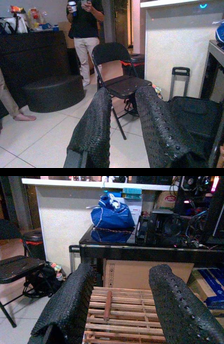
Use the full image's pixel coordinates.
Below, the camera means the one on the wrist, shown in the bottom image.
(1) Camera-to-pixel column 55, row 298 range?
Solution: roughly 6.5 cm
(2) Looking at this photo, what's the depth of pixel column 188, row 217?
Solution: roughly 86.4 cm
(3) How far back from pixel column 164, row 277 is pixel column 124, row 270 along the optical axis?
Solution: roughly 66.7 cm
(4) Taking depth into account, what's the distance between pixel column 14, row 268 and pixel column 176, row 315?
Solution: roughly 123.7 cm
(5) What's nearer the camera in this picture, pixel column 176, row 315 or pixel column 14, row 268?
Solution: pixel column 176, row 315
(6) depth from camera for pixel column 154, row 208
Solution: roughly 119.3 cm
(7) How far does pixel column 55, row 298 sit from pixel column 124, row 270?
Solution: roughly 69.1 cm
